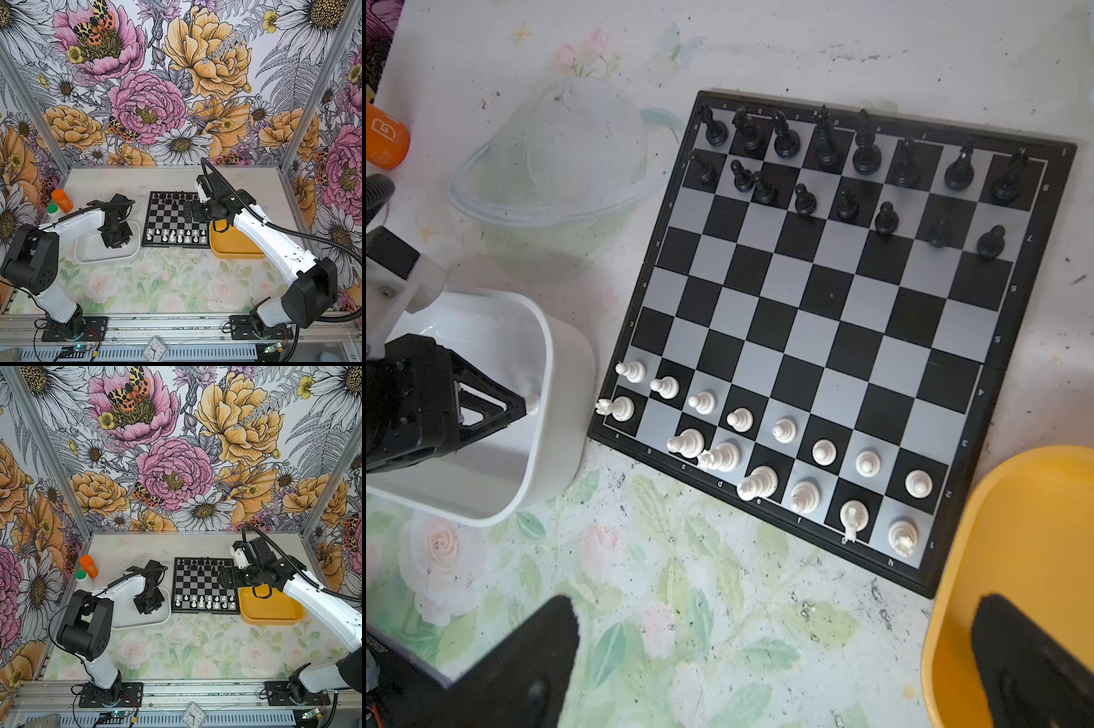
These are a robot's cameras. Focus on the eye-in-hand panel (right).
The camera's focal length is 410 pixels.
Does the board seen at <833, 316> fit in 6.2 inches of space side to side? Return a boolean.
false
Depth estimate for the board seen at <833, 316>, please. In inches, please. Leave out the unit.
11.4
